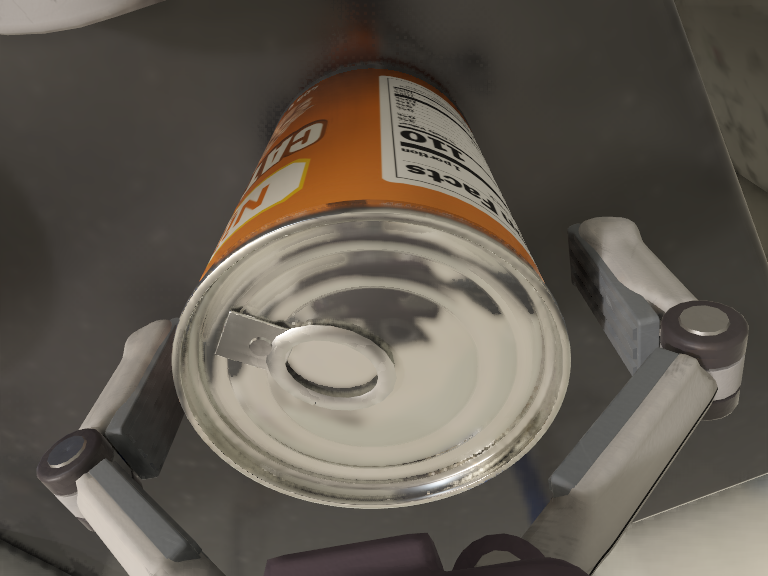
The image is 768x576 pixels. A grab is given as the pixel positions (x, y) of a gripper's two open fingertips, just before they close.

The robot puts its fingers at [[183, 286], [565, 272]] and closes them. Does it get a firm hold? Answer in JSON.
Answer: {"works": true}

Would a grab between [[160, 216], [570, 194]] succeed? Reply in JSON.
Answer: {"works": true}

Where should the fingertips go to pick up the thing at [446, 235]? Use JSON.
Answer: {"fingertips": [[185, 295], [562, 294]]}

